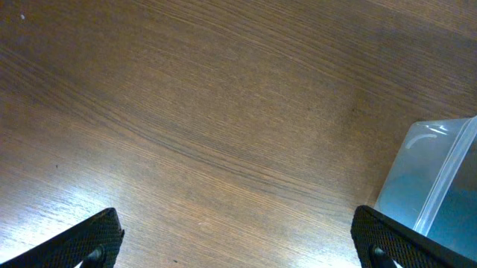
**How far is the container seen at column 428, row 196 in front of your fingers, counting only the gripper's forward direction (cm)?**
The container seen at column 428, row 196 is 9.5 cm ahead.

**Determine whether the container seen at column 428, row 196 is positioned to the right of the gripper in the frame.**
yes

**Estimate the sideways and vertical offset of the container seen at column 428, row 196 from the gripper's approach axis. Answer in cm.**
It's 16.8 cm to the right and 7.0 cm down in the gripper's frame.

